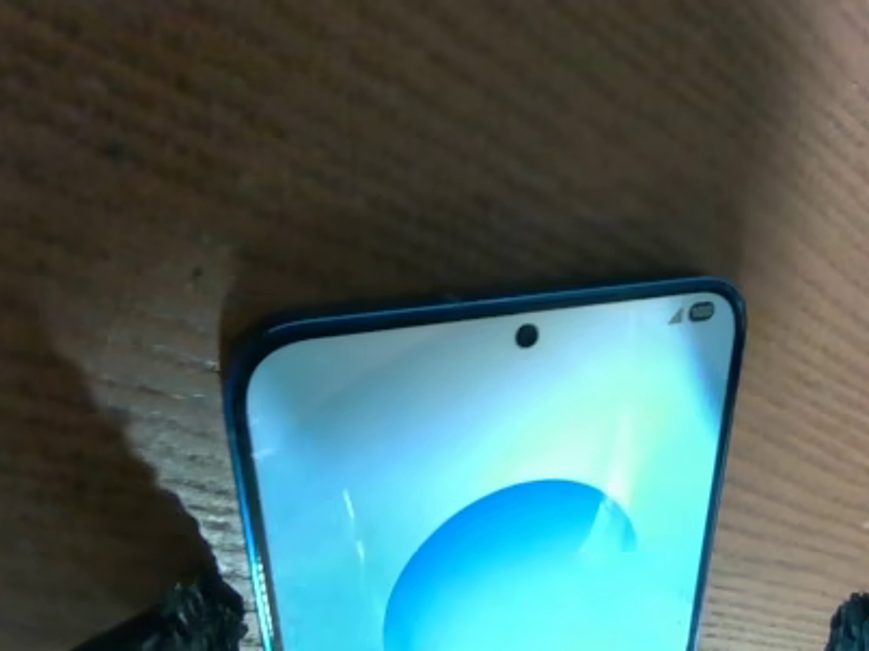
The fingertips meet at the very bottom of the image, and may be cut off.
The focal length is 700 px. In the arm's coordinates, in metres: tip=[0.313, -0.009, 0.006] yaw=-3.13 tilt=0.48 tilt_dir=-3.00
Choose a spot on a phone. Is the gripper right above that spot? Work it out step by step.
Phone: pixel (481, 440)
Where the gripper would land: (484, 585)
Gap right in the image ≈ -0.001 m
Gap up in the image ≈ 0.025 m
Image right, in the arm's axes = (cos(yaw), sin(yaw)) = (cos(-3.13), sin(-3.13)) = (-1.000, -0.012)
Image up, in the arm's axes = (-sin(yaw), cos(yaw)) = (0.012, -1.000)
Move = gap right · image right + gap up · image up = -0.001 · (-1.000, -0.012) + 0.025 · (0.012, -1.000) = (0.001, -0.025) m
Target = tip + move = (0.313, -0.009) + (0.001, -0.025) = (0.314, -0.034) m
Distance to move = √(0.001² + (-0.025)²) = 0.025 m
Lined up (within 0.02 m)? 0.025 ≥ 0.02, so no
